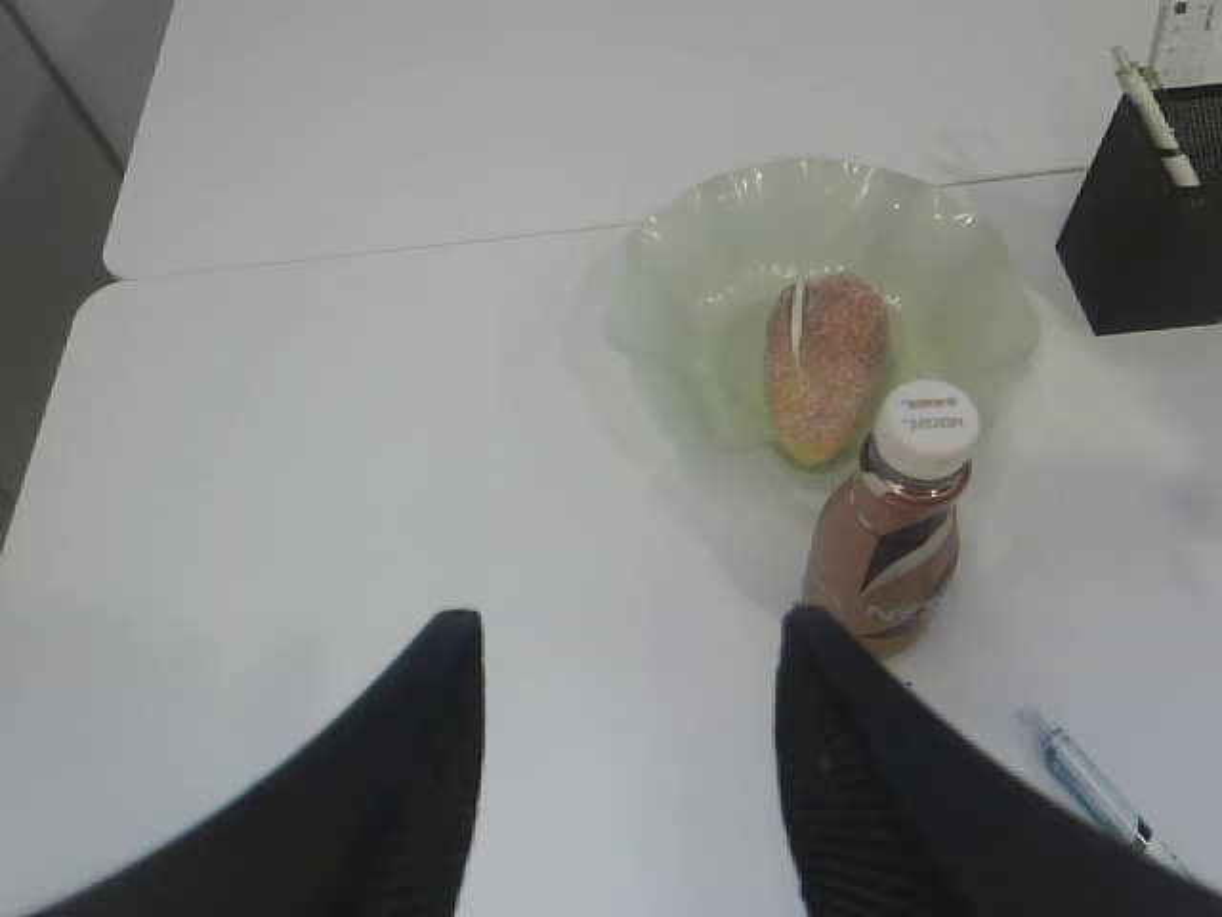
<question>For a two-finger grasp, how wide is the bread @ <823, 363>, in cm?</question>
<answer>Roughly 5.9 centimetres.</answer>
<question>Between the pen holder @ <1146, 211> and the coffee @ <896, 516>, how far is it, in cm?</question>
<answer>Roughly 25.2 centimetres.</answer>
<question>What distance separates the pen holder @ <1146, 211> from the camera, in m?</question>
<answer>Roughly 0.470 metres.</answer>
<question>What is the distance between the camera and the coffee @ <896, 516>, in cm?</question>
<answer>Roughly 33.7 centimetres.</answer>
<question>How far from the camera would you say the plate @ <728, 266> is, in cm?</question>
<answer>Roughly 55.6 centimetres.</answer>
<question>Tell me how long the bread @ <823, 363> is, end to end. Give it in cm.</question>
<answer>Roughly 9.9 centimetres.</answer>
